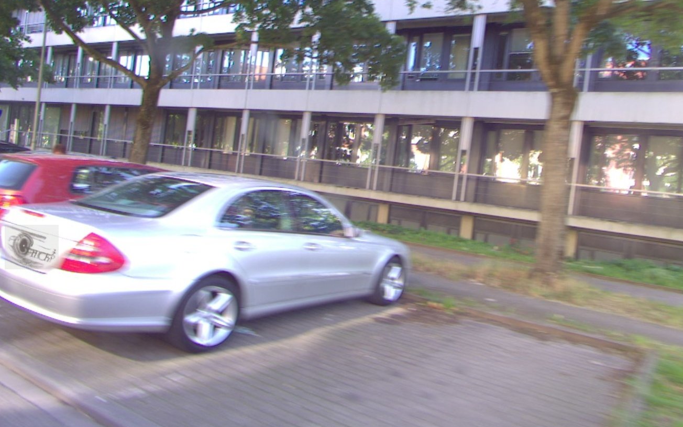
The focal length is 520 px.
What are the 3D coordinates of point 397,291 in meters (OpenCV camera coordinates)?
(0.76, 1.00, 6.89)

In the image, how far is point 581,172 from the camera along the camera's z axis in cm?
1653

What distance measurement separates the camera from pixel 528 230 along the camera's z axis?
17602 millimetres

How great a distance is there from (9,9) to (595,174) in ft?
61.2

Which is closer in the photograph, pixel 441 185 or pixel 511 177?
pixel 511 177

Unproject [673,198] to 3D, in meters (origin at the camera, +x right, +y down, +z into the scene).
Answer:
(10.35, -0.44, 15.13)

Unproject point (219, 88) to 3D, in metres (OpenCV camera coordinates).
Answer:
(-6.27, -6.29, 27.66)

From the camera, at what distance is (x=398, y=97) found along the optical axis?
19582 mm

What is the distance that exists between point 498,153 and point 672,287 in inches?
376

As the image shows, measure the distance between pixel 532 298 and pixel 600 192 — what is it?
415 inches

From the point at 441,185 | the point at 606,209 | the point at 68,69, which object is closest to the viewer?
the point at 606,209

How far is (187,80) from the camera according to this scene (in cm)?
3124

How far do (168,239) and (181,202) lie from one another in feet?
1.38

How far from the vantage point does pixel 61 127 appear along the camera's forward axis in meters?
36.8

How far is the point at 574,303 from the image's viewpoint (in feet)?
24.3

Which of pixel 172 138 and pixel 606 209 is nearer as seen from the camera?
pixel 606 209

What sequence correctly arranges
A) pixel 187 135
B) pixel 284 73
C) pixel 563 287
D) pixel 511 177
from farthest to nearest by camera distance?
pixel 187 135
pixel 284 73
pixel 511 177
pixel 563 287

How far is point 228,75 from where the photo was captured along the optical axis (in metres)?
25.6

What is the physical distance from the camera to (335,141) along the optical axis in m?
22.8

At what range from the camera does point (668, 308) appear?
7411 millimetres

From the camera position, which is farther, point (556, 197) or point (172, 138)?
point (172, 138)

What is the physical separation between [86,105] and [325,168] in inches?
792

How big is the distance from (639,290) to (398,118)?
42.7 feet
